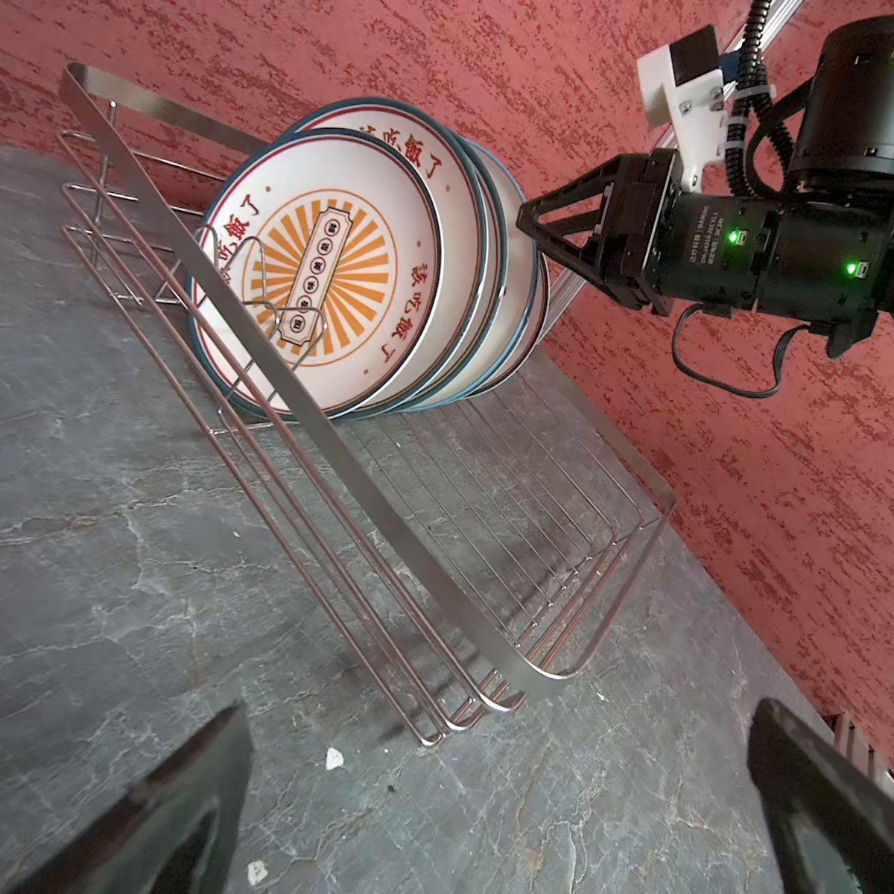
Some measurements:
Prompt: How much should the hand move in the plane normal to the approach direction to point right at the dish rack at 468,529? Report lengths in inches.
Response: 0.9 in to the left and 6.2 in down.

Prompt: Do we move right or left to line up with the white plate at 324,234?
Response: Left.

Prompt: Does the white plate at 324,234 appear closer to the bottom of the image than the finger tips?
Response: No.

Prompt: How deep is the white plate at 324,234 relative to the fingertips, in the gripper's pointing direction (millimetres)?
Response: 294 mm.

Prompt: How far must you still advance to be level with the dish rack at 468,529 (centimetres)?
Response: 28.2 cm.

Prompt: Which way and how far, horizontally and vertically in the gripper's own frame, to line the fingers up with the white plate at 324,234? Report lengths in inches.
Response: 4.4 in to the left and 2.2 in up.

